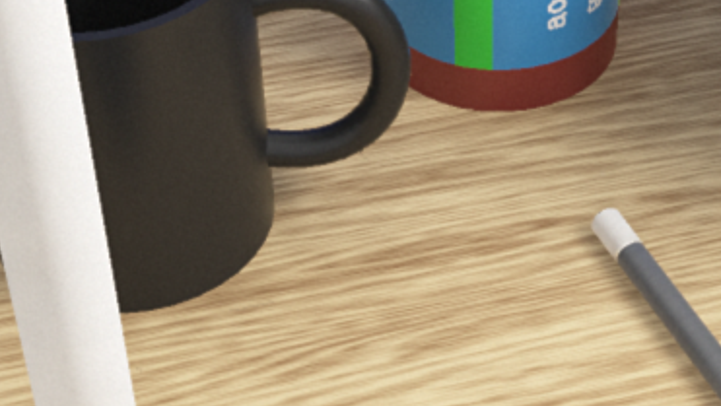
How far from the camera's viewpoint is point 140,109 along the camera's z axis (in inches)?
18.12

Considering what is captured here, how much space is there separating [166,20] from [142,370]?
90 mm

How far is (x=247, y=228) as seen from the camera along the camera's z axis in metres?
0.51

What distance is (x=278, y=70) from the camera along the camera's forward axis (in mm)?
570

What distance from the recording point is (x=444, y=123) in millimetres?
550

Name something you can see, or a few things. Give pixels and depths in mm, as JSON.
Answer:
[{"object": "mug", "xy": [187, 70], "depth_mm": 460}]

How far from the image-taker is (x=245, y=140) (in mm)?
491

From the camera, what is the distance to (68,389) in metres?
0.32

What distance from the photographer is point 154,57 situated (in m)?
0.45

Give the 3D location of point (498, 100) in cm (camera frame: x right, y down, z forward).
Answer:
(3.8, -2.8, 55.0)

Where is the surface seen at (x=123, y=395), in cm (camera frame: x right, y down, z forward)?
(-3.8, 3.1, 32.3)

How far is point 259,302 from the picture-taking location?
0.50 meters
